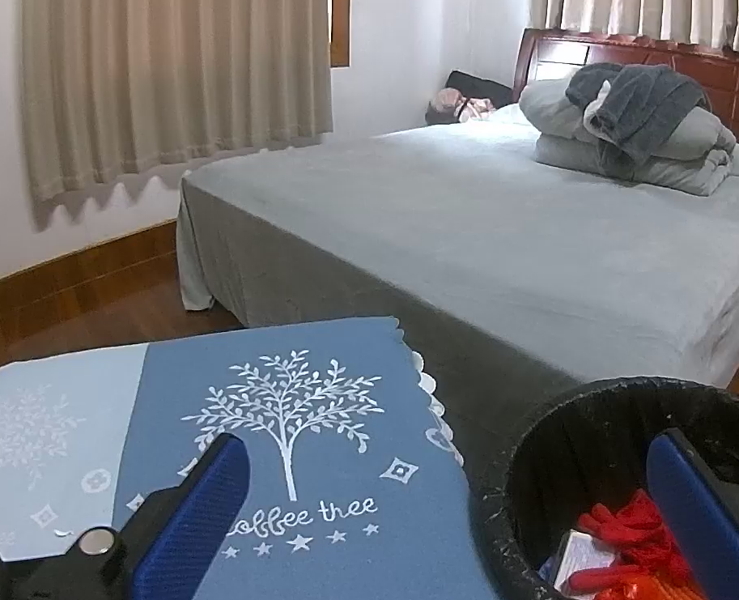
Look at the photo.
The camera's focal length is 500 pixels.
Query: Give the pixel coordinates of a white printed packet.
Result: [583, 555]
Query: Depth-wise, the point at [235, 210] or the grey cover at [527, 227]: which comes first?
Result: The grey cover at [527, 227]
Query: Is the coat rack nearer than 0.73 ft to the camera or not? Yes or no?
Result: The camera can't see the coat rack from here.
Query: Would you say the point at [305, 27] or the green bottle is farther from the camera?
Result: This photo doesn't show any green bottle.
